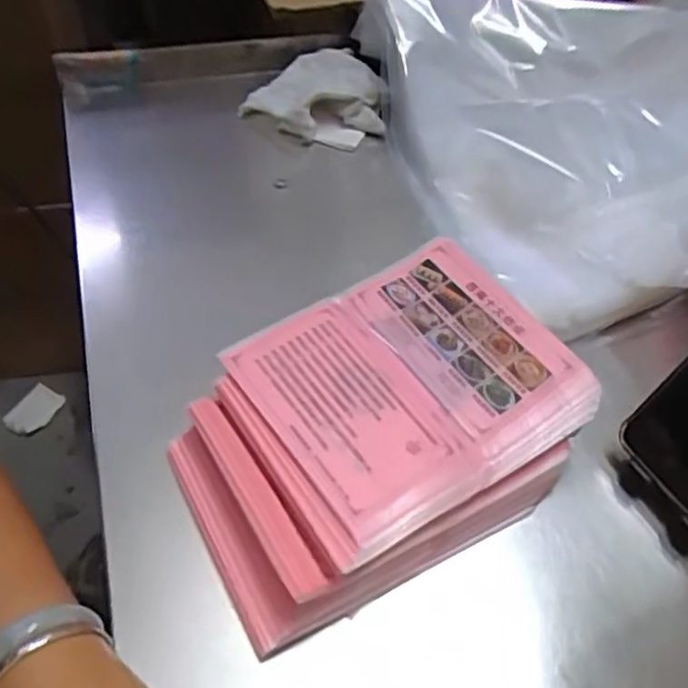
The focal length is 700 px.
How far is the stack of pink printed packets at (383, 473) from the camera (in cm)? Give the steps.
Edge pixels: (216, 571), (592, 372)
Real span ≈ 22.8 cm
Span in pixels = √((592 - 216)² + (571 - 372)²) = 425 px
Distance = focal length · real span / span in pixels = 700 · 22.8 / 425 = 37.6 cm
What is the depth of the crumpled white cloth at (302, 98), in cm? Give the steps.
Edge pixels: (238, 108), (379, 108)
Real span ≈ 11.8 cm
Span in pixels = 379 - 238 = 141 px
Distance = focal length · real span / span in pixels = 700 · 11.8 / 141 = 58.6 cm
